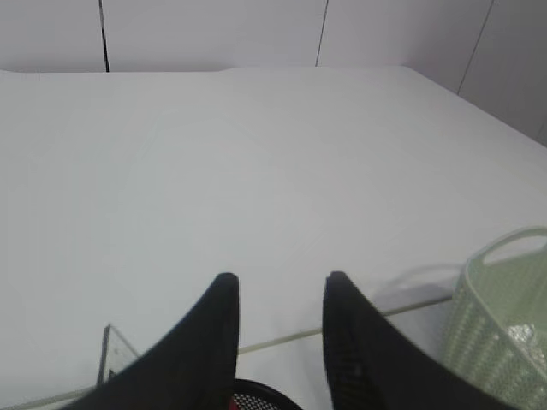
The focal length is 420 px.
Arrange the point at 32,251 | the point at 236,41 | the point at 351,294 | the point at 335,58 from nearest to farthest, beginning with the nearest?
the point at 351,294, the point at 32,251, the point at 236,41, the point at 335,58

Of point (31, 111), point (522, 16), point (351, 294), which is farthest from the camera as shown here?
point (522, 16)

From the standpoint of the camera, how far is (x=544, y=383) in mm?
214

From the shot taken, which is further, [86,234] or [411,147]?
[411,147]

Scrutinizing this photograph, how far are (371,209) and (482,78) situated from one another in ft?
2.565

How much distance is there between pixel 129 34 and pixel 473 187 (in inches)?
23.43

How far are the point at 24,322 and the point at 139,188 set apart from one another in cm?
18.4

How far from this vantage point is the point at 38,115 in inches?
22.47

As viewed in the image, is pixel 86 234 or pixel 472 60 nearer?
pixel 86 234

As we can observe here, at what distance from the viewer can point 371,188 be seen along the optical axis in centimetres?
51.7

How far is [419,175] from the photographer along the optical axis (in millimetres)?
558

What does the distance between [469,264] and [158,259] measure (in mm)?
252

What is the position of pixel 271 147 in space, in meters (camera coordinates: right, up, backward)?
(-0.002, 0.079, -0.573)

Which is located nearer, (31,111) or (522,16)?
(31,111)

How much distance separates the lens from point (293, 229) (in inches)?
17.15

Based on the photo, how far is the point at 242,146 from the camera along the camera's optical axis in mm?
566

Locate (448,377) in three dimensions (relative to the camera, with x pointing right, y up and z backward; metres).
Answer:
(0.029, -0.029, -0.072)

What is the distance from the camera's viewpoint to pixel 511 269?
0.318m

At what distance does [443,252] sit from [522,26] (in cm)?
84.9

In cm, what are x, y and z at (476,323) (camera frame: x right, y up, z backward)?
(12.2, -7.1, -25.8)

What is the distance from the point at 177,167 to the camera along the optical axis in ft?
1.664

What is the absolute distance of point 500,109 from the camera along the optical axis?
1152mm

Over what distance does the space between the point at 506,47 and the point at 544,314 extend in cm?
88.6
